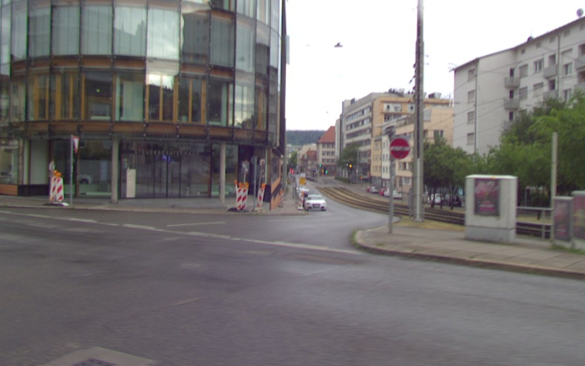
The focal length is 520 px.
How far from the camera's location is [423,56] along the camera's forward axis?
24.4 meters

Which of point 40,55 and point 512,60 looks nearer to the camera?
point 40,55

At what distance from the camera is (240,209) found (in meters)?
27.5

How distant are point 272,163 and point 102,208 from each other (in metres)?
12.4

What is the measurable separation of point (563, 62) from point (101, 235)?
56.8 m

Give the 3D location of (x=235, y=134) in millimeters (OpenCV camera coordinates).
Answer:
(-3278, -2716, 29794)

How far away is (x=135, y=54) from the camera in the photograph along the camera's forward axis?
1045 inches

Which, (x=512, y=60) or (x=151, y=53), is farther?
(x=512, y=60)

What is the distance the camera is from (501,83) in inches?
2582

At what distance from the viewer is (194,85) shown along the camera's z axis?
3007cm

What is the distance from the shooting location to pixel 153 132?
27044 mm

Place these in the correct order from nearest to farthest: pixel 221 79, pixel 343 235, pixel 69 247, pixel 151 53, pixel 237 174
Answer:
1. pixel 69 247
2. pixel 343 235
3. pixel 151 53
4. pixel 221 79
5. pixel 237 174

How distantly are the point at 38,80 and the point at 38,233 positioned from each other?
17007 millimetres

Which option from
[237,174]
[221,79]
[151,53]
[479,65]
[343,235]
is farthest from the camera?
[479,65]

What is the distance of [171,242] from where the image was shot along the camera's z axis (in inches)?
461

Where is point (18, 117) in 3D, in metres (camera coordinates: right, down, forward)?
(-14.98, -3.48, 28.80)

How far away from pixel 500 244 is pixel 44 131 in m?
23.8

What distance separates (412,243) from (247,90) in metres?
21.4

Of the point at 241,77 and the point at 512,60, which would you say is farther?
the point at 512,60

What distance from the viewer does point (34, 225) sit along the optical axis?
15772mm

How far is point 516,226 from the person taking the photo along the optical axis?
12.5 meters

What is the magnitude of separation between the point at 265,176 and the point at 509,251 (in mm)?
19349

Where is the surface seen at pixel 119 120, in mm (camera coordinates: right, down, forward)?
(-8855, -3108, 26802)
